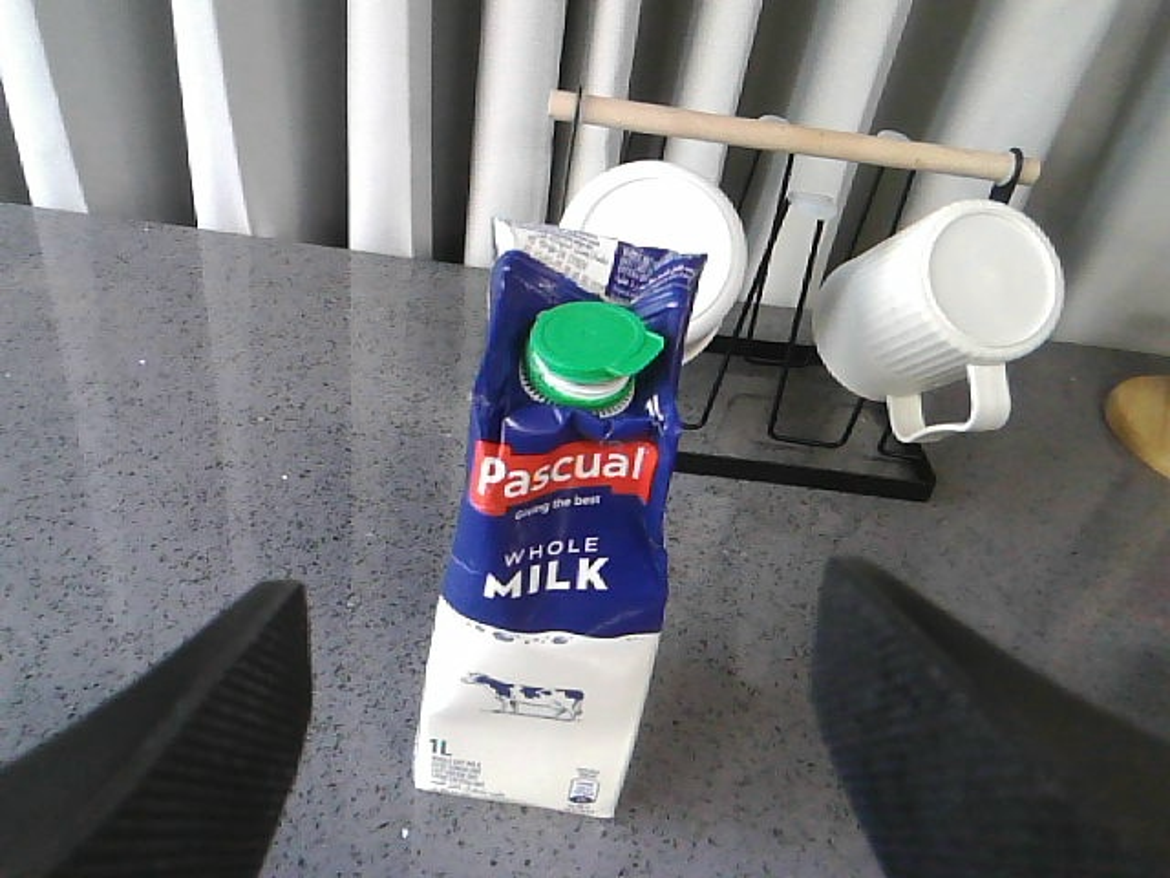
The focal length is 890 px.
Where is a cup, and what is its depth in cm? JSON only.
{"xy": [957, 297], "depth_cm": 40.3}
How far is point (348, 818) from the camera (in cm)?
32.2
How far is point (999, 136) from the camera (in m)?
0.57
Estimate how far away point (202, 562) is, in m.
0.41
